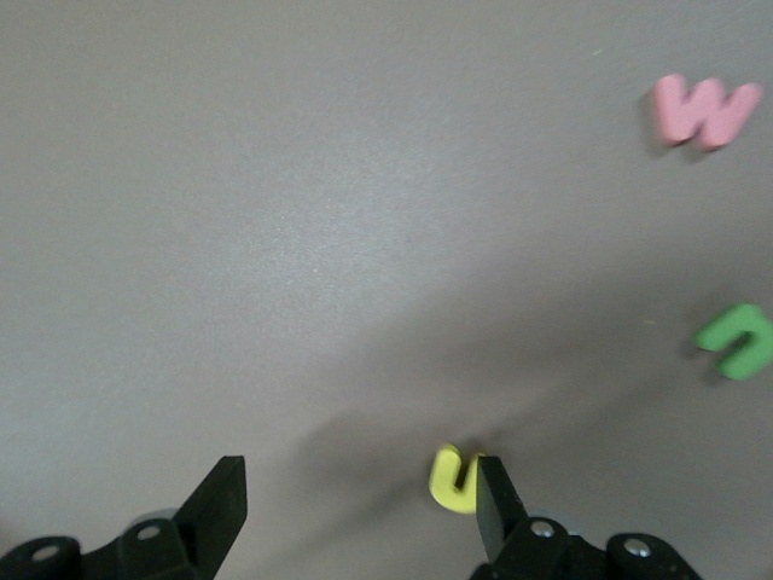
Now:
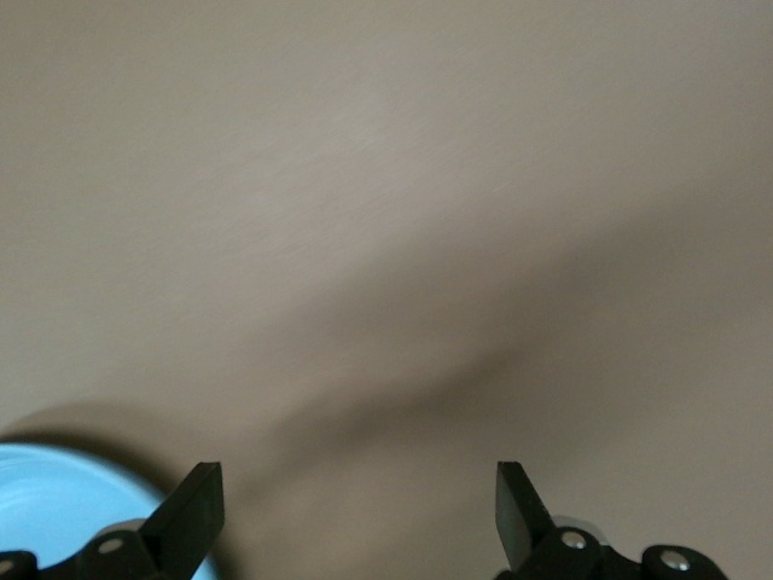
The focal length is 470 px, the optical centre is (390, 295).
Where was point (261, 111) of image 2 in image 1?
[65, 202]
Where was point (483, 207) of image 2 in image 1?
[287, 298]
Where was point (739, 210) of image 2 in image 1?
[582, 301]
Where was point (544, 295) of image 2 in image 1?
[358, 397]
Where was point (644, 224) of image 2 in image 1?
[469, 317]
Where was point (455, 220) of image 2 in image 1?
[258, 312]
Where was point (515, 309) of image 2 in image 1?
[326, 412]
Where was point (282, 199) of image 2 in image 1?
[85, 290]
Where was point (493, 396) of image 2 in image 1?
[307, 511]
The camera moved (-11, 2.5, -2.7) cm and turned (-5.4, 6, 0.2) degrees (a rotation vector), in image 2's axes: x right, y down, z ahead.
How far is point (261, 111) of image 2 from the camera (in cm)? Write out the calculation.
In image 1: (65, 202)
Lens distortion: small
Without the rotation = (65, 202) rotated by (5.4, -6, -0.2) degrees = (-24, 146)
Disparity in x = -24 - 261 = -285 px
Pixels from centre = -24 - 390 = -414 px
Depth = (focal length * move right - pixels from centre * move ahead) / disparity = (470 * (-11) - (-414) * (-2.7)) / (-285) = (-5170 - 1117.8) / (-285) = -6287.8 / (-285) = 22.1 cm
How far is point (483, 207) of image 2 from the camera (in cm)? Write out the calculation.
In image 1: (287, 298)
Lens distortion: small
Without the rotation = (287, 298) rotated by (5.4, -6, -0.2) degrees = (233, 253)
Disparity in x = 233 - 483 = -250 px
Pixels from centre = 233 - 390 = -157 px
Depth = (focal length * move right - pixels from centre * move ahead) / disparity = (470 * (-11) - (-157) * (-2.7)) / (-250) = (-5170 - 423.9) / (-250) = -5593.9 / (-250) = 22.4 cm
